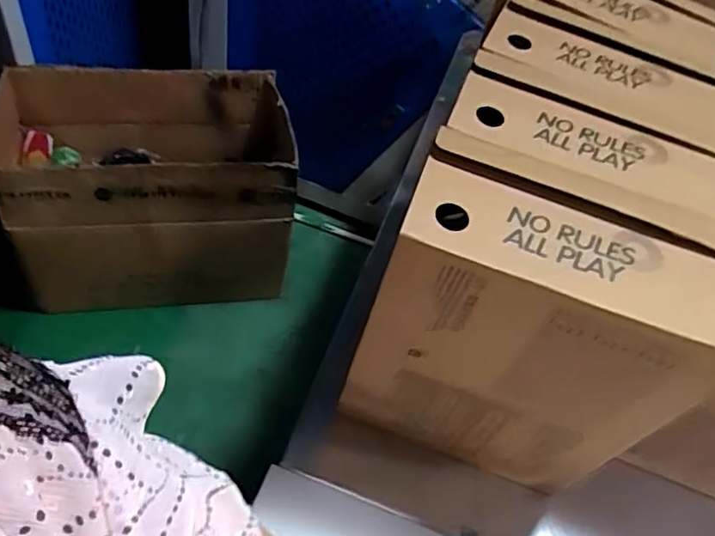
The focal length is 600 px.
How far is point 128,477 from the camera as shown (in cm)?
24.0

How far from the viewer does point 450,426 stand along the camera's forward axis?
586mm

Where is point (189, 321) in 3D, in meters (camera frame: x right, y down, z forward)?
(-0.429, 0.137, 1.516)

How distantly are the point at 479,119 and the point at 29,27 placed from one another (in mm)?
1222

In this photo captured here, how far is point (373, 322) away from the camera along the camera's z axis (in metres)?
0.496

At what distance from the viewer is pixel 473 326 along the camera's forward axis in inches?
18.10

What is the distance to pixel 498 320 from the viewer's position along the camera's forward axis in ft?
1.454

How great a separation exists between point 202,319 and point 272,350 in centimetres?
19.7

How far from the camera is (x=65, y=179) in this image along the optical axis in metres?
1.155

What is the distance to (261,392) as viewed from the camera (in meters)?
1.466

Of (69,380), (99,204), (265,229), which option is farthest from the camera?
(265,229)

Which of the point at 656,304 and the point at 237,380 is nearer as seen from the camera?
the point at 656,304

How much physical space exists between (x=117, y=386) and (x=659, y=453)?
1.936ft

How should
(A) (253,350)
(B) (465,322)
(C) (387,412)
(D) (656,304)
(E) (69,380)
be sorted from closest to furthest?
(E) (69,380) < (D) (656,304) < (B) (465,322) < (C) (387,412) < (A) (253,350)

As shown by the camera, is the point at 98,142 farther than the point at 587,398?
Yes

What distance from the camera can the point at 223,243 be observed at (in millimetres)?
1366

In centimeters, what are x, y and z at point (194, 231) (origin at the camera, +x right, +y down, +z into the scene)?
(-35.9, -8.0, 131.0)

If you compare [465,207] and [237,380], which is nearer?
[465,207]

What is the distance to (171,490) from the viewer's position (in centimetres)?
26.4

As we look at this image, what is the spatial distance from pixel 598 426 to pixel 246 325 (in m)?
1.130

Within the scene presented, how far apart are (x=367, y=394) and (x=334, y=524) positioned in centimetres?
12.8

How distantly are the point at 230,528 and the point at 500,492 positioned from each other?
52.3cm

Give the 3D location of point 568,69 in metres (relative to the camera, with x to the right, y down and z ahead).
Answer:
(0.202, -0.191, 0.585)
